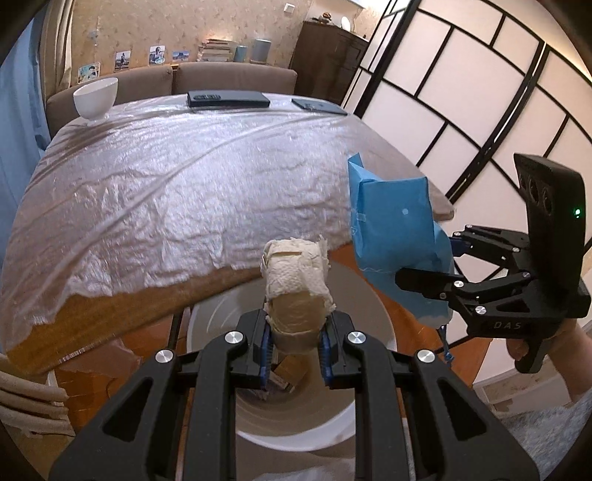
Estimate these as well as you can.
> Looking at this photo, what's the depth of the spot at x=159, y=161?
About 217 mm.
> Let me check the distance from the spot at x=364, y=125 to the spot at x=381, y=151.
About 133 mm.
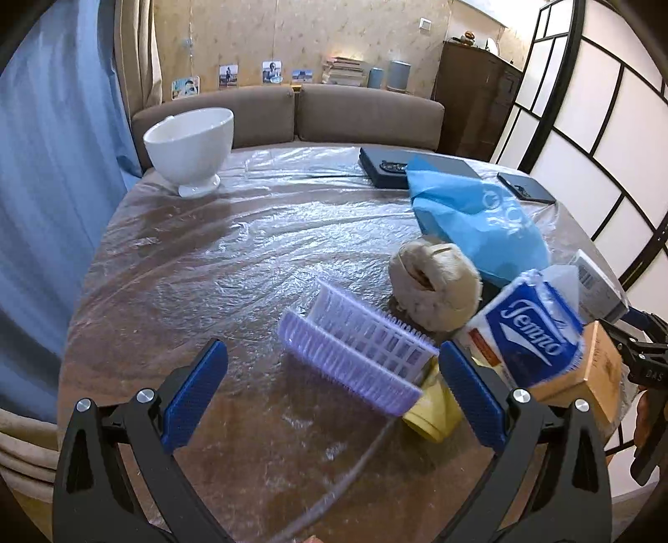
> Looking at this photo, what's the depth of the spot at x=405, y=181?
About 243 mm.
> Let me check the distance from the spot at x=334, y=474 to the spot at x=364, y=179.
About 254 mm.
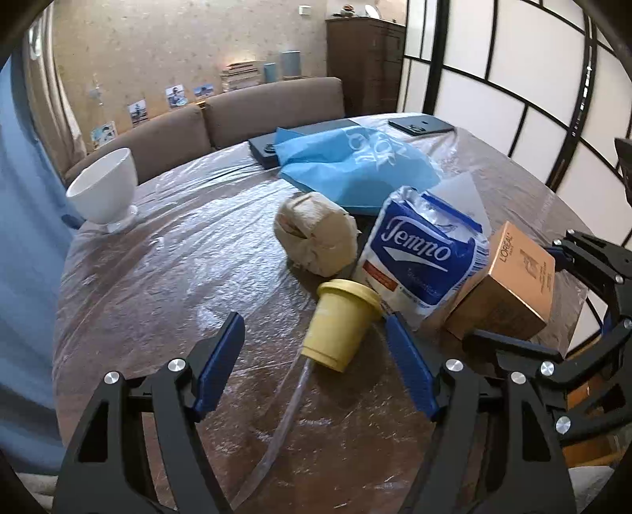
> Looking at this photo, what's the depth of the spot at x=429, y=331?
About 135 mm.
> Let me check the distance from the spot at x=429, y=331 to the spot at x=412, y=449.
About 74 mm.
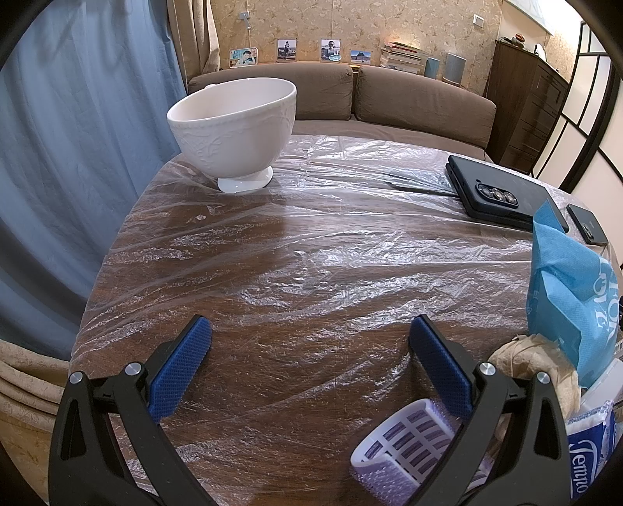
> Looking at this photo, what's the depth of the spot at x=398, y=204?
About 162 mm.
> Let me check the distance from the spot at x=481, y=376 to the spot at x=410, y=398.
About 43 mm.
